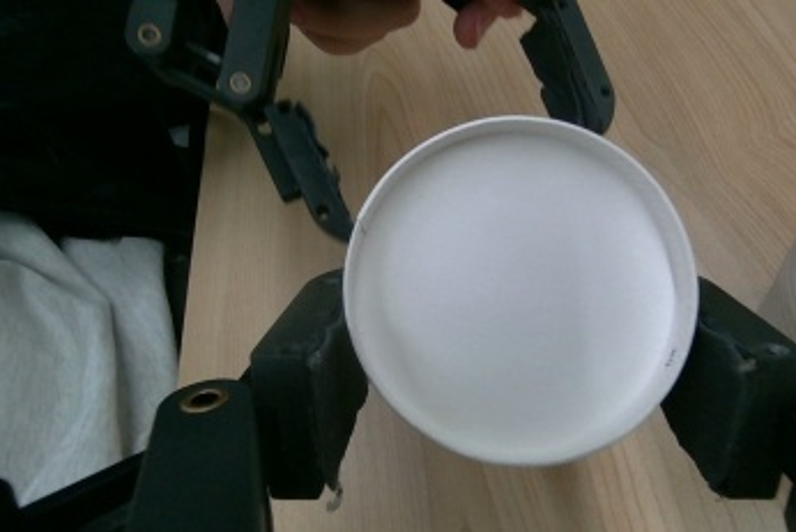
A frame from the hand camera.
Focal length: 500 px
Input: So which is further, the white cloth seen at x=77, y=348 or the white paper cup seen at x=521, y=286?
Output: My answer is the white cloth.
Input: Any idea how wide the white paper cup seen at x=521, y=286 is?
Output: It's about 5.4 cm across.
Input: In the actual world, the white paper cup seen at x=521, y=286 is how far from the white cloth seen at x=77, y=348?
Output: The distance is about 27.3 cm.
